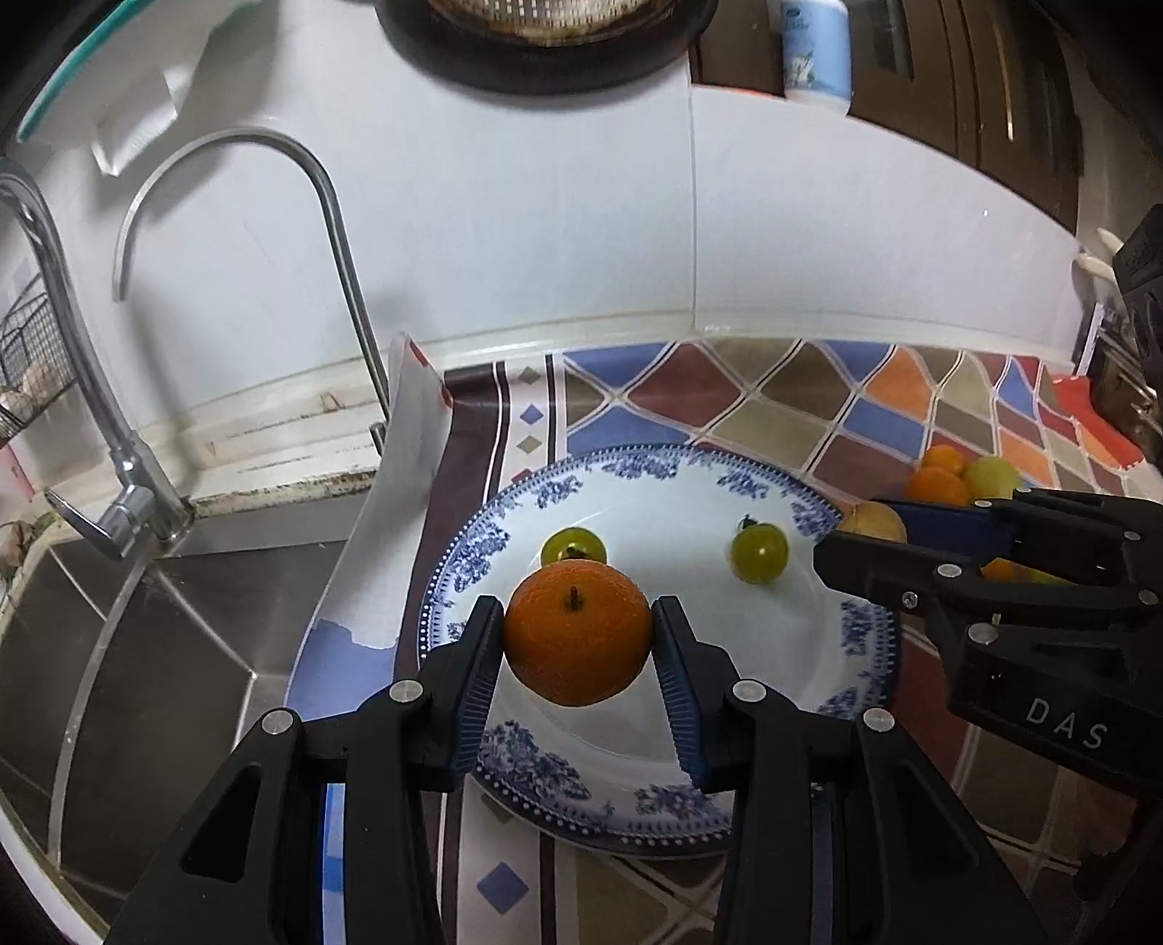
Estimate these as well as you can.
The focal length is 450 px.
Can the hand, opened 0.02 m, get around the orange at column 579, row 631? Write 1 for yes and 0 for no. 0
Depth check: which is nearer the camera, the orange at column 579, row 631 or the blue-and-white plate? the orange
